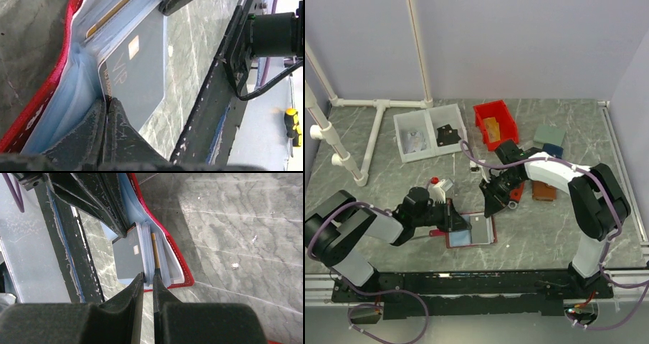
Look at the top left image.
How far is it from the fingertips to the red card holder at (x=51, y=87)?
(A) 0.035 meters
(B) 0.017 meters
A
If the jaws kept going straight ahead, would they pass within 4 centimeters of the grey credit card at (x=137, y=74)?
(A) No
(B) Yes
B
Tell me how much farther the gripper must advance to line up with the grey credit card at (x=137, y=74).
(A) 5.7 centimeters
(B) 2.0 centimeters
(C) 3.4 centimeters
B
